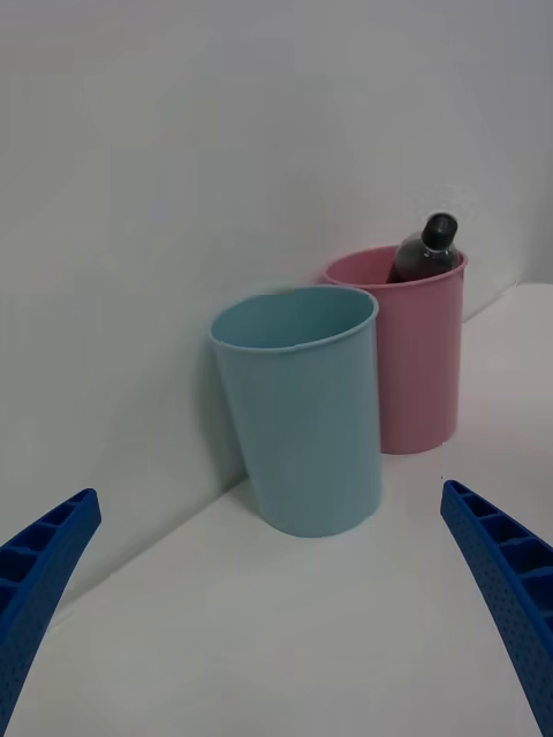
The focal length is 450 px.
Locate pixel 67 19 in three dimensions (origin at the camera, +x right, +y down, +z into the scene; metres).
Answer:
(-0.153, -0.259, 0.331)

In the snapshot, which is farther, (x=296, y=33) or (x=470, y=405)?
(x=470, y=405)

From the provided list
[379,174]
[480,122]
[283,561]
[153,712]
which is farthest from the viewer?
[480,122]

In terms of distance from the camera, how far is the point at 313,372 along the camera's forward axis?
382mm

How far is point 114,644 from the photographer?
1.321ft

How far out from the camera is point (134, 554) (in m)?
0.495

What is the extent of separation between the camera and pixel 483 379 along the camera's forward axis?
0.678 meters

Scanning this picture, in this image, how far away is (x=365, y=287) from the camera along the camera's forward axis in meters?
0.468

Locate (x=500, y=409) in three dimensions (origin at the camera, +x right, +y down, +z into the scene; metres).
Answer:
(0.305, 0.052, 0.609)

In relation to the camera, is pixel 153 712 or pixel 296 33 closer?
pixel 153 712

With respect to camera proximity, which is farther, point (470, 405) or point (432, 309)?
point (470, 405)

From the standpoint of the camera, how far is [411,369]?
50.6 centimetres

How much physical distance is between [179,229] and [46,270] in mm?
127

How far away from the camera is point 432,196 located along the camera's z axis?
2.262 ft

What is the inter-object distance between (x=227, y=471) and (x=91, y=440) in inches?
7.13

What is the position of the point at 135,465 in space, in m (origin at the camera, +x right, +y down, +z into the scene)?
(-0.145, 0.099, 0.470)

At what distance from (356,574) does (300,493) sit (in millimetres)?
91

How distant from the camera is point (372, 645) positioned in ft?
1.196

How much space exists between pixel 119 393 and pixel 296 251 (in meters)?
0.261

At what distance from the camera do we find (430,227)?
0.460m

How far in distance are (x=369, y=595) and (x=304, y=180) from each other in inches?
17.29

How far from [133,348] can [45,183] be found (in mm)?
156

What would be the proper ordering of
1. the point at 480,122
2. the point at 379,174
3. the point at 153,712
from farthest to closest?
the point at 480,122
the point at 379,174
the point at 153,712
